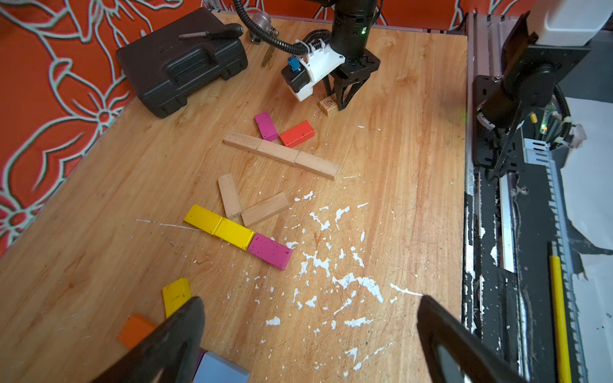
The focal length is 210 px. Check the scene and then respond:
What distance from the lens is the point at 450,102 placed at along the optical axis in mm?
417

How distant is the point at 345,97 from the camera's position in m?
0.427

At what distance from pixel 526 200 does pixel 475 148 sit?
0.336ft

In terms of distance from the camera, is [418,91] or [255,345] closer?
[255,345]

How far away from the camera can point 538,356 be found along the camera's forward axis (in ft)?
0.816

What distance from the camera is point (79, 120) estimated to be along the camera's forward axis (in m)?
0.449

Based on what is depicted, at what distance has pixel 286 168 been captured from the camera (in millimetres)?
387

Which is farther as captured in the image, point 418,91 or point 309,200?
point 418,91

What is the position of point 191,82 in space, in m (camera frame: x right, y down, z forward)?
(-0.251, -0.201, 0.451)

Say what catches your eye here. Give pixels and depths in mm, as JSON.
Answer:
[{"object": "black rail", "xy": [491, 265], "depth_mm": 293}, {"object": "magenta block", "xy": [266, 126], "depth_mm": 413}, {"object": "printed wood block", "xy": [328, 106], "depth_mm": 428}, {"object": "red block", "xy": [297, 133], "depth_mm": 400}]

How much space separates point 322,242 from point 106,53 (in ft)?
1.968

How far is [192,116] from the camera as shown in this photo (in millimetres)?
463

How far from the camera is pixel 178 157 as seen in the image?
16.46 inches

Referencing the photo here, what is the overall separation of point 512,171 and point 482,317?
21.9 cm

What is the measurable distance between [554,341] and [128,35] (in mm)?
908

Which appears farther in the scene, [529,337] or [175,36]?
[175,36]

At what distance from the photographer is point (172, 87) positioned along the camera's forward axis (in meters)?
0.430

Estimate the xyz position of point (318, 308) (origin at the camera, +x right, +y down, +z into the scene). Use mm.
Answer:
(11, 156, 289)
